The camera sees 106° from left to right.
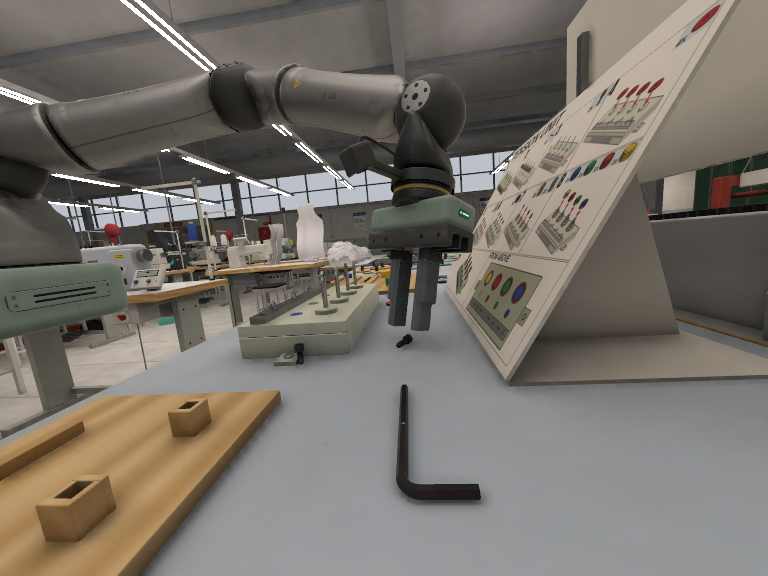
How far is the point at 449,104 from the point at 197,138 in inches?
17.09

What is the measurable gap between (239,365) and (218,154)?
10724 mm

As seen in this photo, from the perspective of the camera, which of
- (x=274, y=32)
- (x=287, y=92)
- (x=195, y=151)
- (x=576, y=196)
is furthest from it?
(x=195, y=151)

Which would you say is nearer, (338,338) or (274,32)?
(338,338)

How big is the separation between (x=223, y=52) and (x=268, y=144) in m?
4.066

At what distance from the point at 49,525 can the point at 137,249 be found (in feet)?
6.299

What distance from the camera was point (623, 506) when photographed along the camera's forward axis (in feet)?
0.375

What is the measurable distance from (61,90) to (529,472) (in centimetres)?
822.1

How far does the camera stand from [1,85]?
9.200ft

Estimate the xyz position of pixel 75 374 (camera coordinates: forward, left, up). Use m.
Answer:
(2.505, 2.668, -0.748)

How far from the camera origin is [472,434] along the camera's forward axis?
0.163m

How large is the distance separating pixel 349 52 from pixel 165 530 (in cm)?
607.2

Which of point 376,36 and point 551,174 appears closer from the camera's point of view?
point 551,174

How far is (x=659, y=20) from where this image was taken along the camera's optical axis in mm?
342

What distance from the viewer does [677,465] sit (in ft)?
0.431

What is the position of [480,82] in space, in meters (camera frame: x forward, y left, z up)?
(5.993, -1.997, 4.253)

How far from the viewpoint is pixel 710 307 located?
1.021 feet

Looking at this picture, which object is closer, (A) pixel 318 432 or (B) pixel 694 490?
(B) pixel 694 490

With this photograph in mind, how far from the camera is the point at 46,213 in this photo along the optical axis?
466 millimetres

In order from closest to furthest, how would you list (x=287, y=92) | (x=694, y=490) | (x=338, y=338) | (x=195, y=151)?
(x=694, y=490) → (x=338, y=338) → (x=287, y=92) → (x=195, y=151)

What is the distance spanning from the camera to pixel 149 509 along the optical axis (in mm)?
121

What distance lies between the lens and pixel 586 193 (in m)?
0.222

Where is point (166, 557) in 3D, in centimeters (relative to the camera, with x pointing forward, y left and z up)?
(11.0, 8.3, -10.2)
